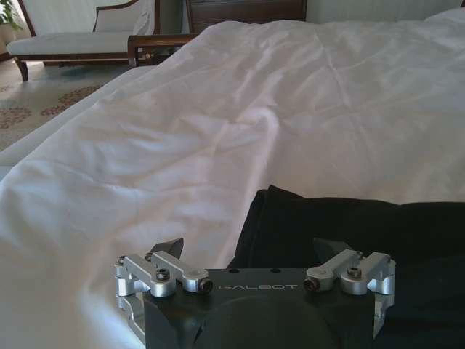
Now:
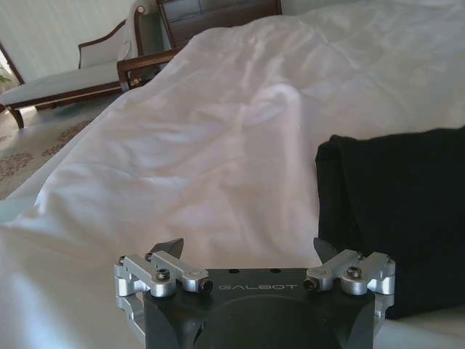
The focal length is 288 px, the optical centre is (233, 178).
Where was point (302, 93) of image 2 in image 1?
[283, 124]
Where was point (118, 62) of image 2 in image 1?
[130, 37]
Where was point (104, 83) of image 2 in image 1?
[115, 52]
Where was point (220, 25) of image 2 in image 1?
[242, 14]
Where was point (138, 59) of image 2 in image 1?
[151, 37]
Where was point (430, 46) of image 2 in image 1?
[423, 96]
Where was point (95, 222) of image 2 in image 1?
[45, 227]
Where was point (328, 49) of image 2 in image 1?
[327, 75]
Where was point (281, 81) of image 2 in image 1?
[269, 104]
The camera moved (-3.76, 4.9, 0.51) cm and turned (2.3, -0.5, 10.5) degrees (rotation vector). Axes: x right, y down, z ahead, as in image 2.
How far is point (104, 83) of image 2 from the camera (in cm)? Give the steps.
Same point in image 1: (115, 52)
Lens distortion: small
Without the rotation = (115, 52) rotated by (-2.3, 0.5, -10.5) degrees = (100, 89)
Disparity in y = 89 − 83 = 6 px, too small to triangulate
Depth by eye ≈ 283.3 cm
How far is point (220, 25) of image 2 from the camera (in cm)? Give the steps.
Same point in image 1: (242, 14)
Lens distortion: small
Without the rotation = (242, 14) rotated by (-2.3, 0.5, -10.5) degrees = (216, 30)
Disparity in y = 30 − 25 = 5 px, too small to triangulate
Depth by eye ≈ 274.3 cm
